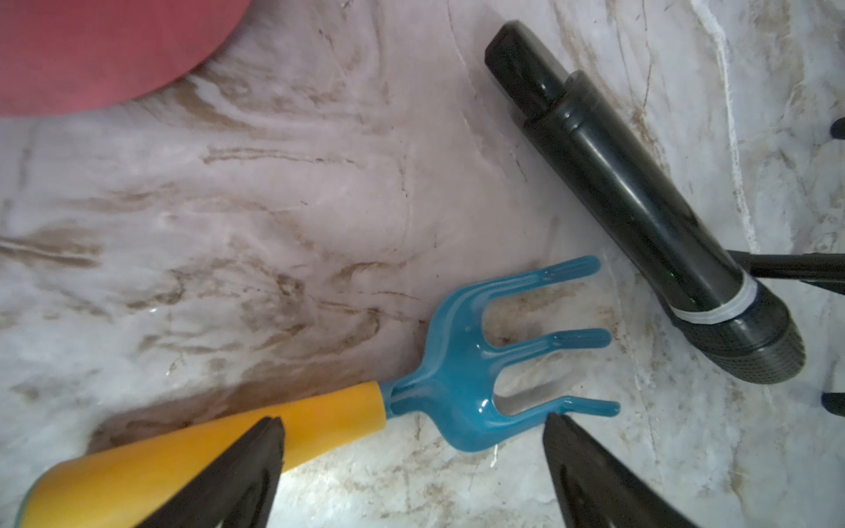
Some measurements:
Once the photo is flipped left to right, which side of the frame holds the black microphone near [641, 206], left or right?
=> left
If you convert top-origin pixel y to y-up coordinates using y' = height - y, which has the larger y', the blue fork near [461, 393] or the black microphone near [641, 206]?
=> the black microphone
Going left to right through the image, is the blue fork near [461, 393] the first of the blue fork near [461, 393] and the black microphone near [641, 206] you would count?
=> yes
